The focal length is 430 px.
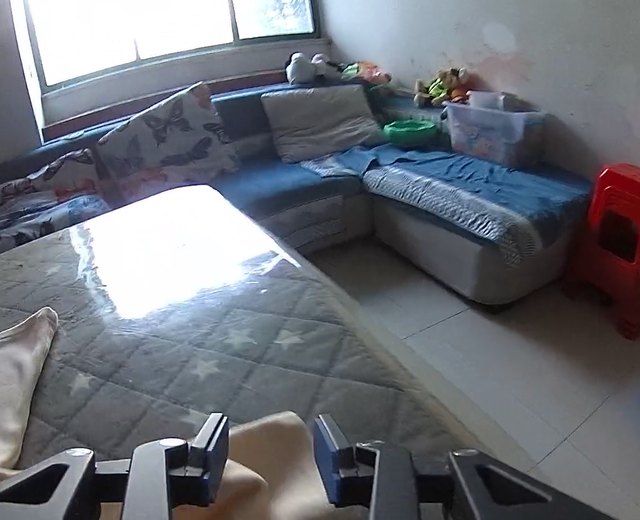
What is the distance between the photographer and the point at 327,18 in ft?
9.50

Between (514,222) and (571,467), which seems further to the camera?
(514,222)

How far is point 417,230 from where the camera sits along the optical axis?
1.64 meters

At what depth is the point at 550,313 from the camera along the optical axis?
140.7 centimetres

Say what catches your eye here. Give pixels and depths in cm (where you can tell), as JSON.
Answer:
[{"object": "blue corner sofa", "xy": [326, 182], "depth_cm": 176.8}, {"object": "clear storage box", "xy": [493, 133]}, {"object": "tiled floor", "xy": [499, 360], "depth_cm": 122.3}]

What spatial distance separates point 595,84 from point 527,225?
0.81 meters

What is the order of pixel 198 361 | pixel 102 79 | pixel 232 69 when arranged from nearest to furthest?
pixel 198 361 < pixel 102 79 < pixel 232 69

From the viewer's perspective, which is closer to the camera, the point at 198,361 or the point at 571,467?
the point at 198,361

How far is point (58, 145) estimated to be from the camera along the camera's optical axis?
1.77m

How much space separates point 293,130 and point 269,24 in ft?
4.29

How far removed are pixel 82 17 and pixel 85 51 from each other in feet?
0.85

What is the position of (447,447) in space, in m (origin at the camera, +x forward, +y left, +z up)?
(0.212, -0.073, -0.100)

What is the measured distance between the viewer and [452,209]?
1.44 m

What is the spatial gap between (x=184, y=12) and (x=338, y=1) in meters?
1.08

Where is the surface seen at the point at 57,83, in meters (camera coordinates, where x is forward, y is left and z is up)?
(2.291, 1.684, 1.259)

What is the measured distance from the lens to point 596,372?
1118 millimetres

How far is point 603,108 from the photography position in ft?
4.59

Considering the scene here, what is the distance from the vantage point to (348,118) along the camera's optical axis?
7.405ft
